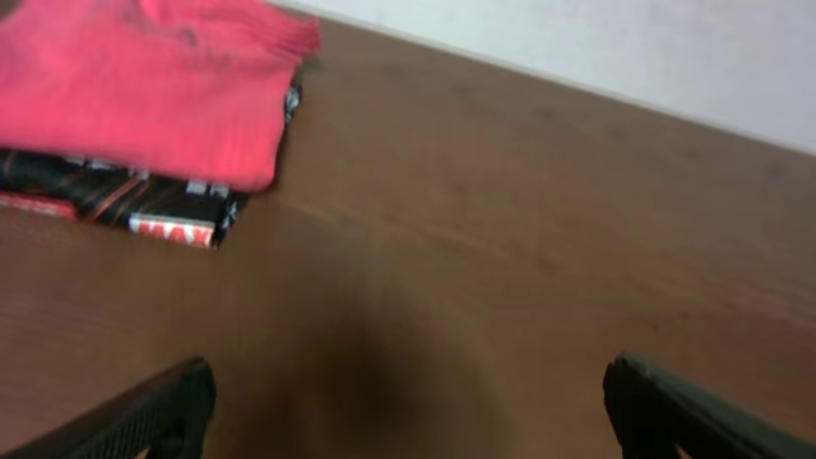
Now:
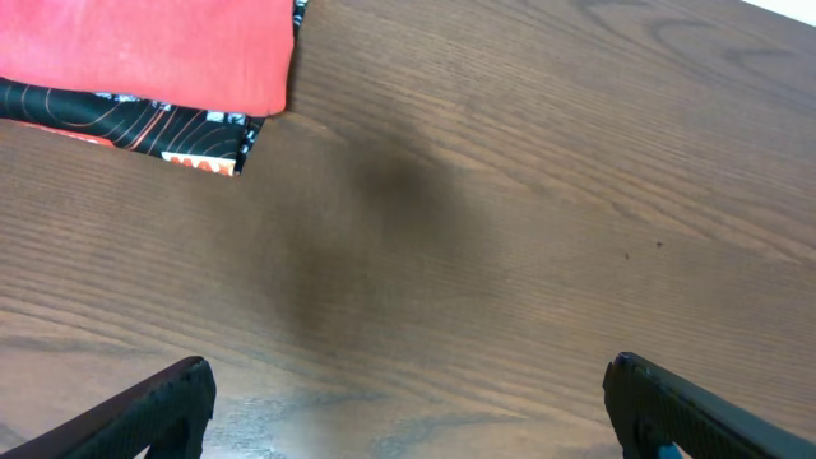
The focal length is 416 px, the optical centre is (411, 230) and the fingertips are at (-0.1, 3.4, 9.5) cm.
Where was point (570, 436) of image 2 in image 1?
out of view
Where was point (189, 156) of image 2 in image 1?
[161, 220]
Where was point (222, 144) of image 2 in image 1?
[201, 212]
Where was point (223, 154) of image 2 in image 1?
[201, 219]
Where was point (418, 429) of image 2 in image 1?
out of view
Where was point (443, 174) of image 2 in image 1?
[440, 248]
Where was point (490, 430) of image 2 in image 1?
out of view
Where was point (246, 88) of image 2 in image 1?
[234, 156]
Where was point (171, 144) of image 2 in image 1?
[142, 210]
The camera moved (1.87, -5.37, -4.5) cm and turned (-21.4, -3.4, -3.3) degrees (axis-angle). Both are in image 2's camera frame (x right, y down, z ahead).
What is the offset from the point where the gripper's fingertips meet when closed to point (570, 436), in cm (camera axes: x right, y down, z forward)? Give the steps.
Match in image 1: out of view, so can't triangulate
Depth: about 29.9 cm
Right of the camera: about 11.6 cm
Down from the camera: about 15.0 cm
From the fingertips = (right, down, depth) - fingertips = (11.6, 15.0, 29.9) - (-0.1, 3.4, 9.5) = (11.7, 11.6, 20.4) cm
Would the fingertips close on that exact spot? no
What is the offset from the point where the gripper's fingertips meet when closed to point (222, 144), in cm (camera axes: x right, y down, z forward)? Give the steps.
Match in image 1: (201, 212)
Lens distortion: small
Without the rotation = (201, 212) rotated by (21.4, 3.4, 3.3) degrees = (219, 36)
Parallax in y = 36 - 144 = -108 px
Pixels from centre = 36 - 230 = -194 px
Depth = (focal length * move down - pixels from centre * move ahead) / parallax = (416 * (-5.37) - (-194) * (-4.5)) / (-108) = (-2233.92 - 873) / (-108) = -3106.92 / (-108) = 28.8 cm
Right of the camera = (x - centre x) * depth / focal length = (222 - 411) * 28.8 / 416 = -13.1 cm
Down from the camera = (y - centre y) * depth / focal length = (144 - 230) * 28.8 / 416 = -6.0 cm
From the fingertips = (right, down, depth) - fingertips = (-13.1, -6.0, 28.8) - (-0.1, 3.4, 9.5) = (-13.0, -9.4, 19.3) cm
Would the fingertips close on that exact spot? no
